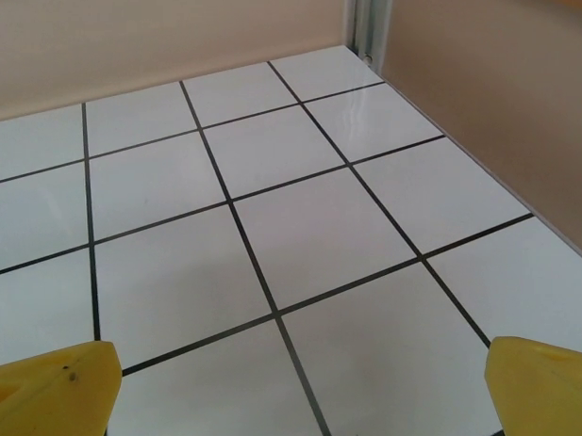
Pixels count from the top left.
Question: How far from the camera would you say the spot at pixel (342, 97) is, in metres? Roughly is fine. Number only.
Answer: 0.37

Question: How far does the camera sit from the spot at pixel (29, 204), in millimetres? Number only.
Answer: 284

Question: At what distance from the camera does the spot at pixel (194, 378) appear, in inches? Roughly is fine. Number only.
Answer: 8

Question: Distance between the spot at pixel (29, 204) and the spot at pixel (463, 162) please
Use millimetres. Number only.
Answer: 342

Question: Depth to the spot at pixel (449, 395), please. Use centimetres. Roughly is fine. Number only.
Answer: 18

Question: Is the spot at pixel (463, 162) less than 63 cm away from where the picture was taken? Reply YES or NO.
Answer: YES

